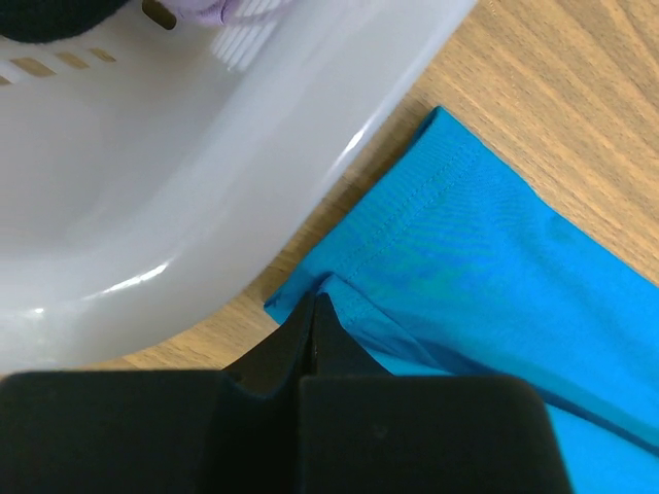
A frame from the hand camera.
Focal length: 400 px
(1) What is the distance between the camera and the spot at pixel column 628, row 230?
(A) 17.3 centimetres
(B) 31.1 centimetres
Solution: A
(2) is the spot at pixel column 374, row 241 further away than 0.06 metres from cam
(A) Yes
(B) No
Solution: A
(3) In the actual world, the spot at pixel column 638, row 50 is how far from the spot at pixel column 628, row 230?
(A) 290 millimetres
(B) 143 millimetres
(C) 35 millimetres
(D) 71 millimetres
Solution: D
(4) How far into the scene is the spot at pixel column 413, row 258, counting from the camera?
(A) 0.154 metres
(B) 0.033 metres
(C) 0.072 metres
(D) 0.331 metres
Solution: A
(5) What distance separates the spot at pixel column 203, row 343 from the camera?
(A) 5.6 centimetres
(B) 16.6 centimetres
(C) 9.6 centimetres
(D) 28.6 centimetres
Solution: B
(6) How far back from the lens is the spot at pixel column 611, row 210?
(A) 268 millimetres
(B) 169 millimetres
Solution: B
